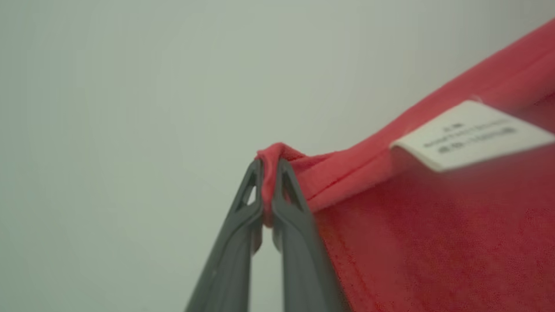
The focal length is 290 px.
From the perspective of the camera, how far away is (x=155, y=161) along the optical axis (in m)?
0.36

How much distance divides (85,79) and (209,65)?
16.0 cm

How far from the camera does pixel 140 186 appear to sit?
0.36 metres

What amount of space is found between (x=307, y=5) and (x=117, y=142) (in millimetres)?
310

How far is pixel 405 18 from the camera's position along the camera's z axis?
1.294ft

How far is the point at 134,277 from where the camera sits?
13.83 inches

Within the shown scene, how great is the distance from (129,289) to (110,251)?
0.06m

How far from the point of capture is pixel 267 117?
382mm

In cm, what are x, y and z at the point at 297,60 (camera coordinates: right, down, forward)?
(2.8, -12.8, 38.4)

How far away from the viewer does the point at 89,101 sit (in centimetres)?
35.1

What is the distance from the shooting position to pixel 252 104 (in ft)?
1.24

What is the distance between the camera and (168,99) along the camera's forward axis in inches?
14.43

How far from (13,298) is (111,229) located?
0.522 ft

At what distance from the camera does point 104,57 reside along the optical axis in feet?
1.16

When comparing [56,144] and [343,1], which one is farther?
[343,1]

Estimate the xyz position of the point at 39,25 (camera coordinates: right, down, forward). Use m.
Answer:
(-0.306, -0.169, 0.341)

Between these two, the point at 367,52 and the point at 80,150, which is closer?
the point at 80,150

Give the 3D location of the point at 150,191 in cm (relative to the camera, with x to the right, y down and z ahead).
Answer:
(-16.5, 4.7, 36.1)

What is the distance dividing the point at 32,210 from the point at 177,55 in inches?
10.73

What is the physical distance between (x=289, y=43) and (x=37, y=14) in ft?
1.08
